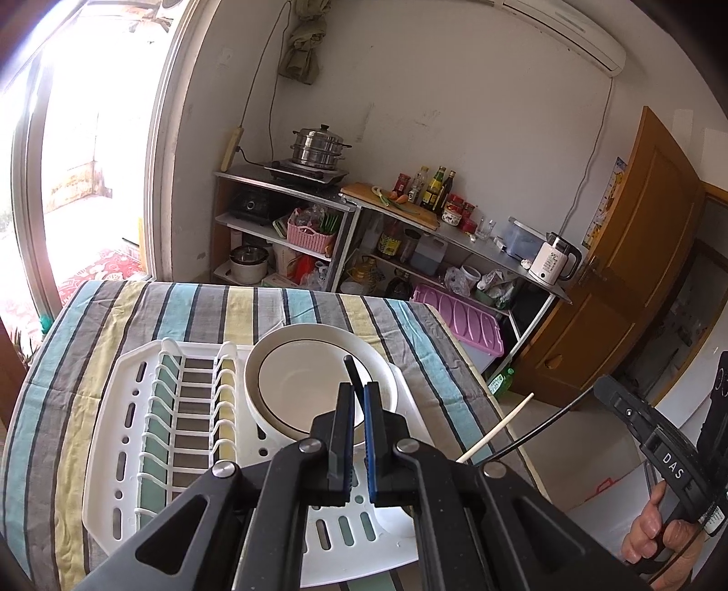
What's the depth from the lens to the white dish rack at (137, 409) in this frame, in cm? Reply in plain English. The camera sees the white dish rack at (137, 409) at a depth of 22.7 centimeters.
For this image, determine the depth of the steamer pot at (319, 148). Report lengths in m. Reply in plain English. The distance from the camera to the steamer pot at (319, 148) is 1.134 meters.
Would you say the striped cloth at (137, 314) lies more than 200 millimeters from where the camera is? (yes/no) Yes.
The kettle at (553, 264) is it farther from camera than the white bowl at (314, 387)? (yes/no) Yes.
